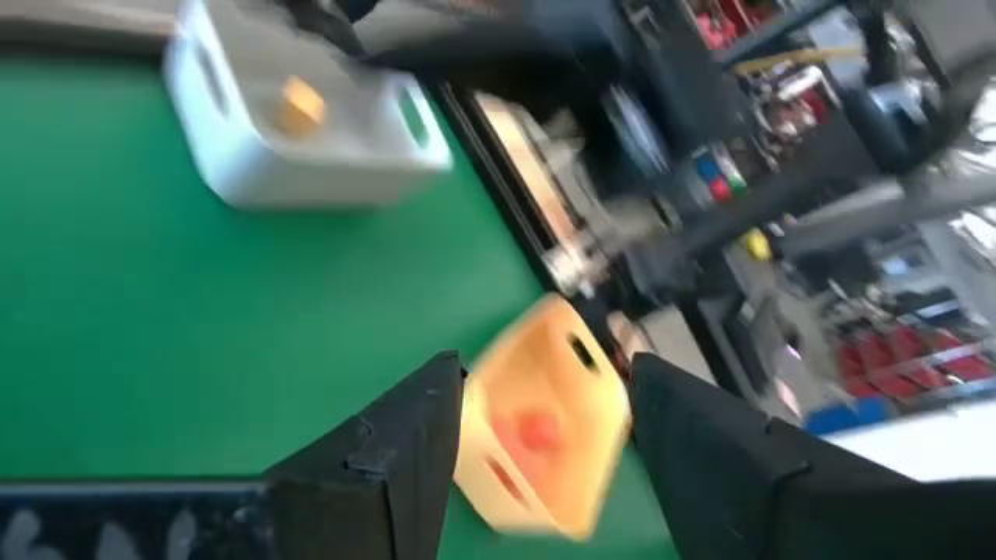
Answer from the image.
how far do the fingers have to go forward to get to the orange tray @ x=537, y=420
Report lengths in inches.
12.2
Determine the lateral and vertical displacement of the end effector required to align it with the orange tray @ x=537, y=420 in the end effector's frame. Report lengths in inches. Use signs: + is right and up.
[0.9, -9.0]
